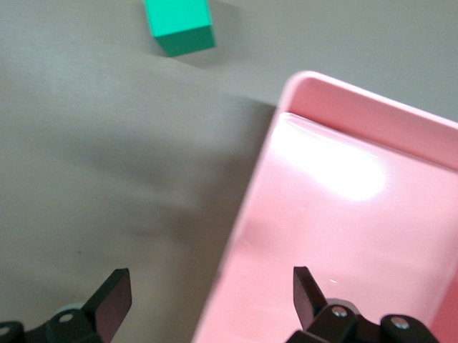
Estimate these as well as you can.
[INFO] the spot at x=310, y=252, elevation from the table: 0.0 centimetres
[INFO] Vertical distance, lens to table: 27.7 centimetres
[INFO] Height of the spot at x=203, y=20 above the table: 4.9 centimetres
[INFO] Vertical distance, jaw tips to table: 12.0 centimetres
